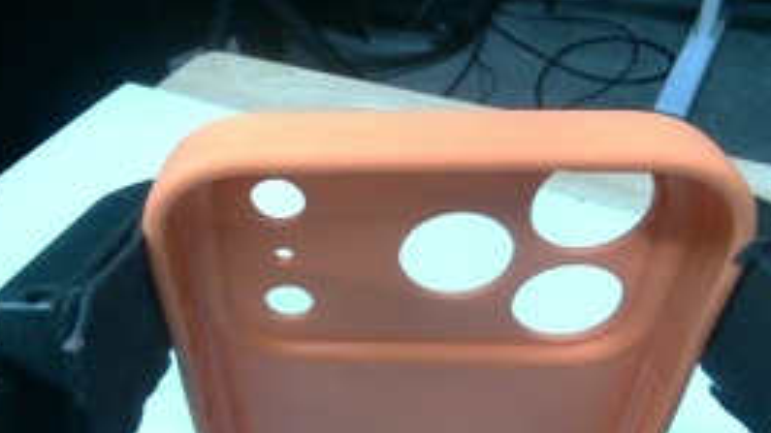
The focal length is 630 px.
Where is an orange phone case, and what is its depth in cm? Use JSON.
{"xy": [400, 414], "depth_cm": 10.0}
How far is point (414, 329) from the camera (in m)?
0.093
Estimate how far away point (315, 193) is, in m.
0.082
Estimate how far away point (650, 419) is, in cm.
9.1
